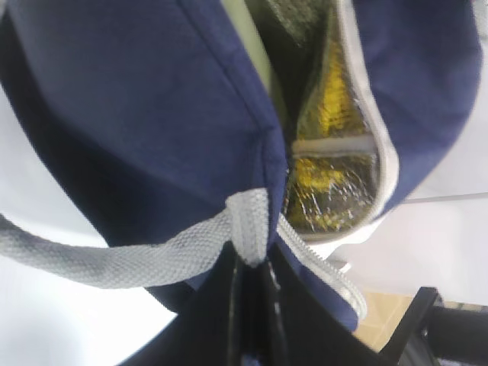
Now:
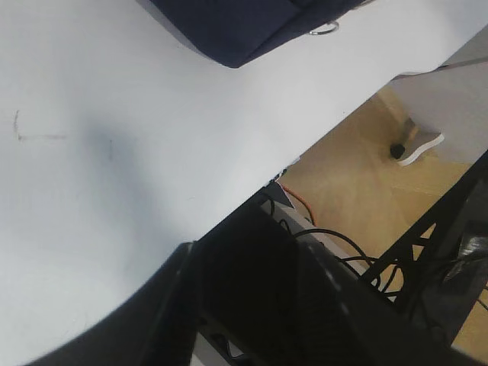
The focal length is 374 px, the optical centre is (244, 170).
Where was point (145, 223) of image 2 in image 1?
out of view
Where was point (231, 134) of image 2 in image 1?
hidden
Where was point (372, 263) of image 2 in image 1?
out of view
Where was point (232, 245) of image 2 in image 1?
out of view
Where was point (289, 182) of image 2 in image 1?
hidden
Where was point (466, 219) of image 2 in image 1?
out of view
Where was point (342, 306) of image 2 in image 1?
on the gripper
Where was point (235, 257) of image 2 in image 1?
out of view
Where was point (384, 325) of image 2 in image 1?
on the gripper
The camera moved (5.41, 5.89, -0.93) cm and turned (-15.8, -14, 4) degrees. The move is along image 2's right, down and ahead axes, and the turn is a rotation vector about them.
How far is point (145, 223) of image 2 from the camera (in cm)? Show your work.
Same point in image 1: out of view, so can't triangulate
Depth by eye ≈ 31.5 cm
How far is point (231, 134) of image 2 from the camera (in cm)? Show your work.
Same point in image 1: hidden, so can't triangulate
Depth by eye ≈ 34.3 cm
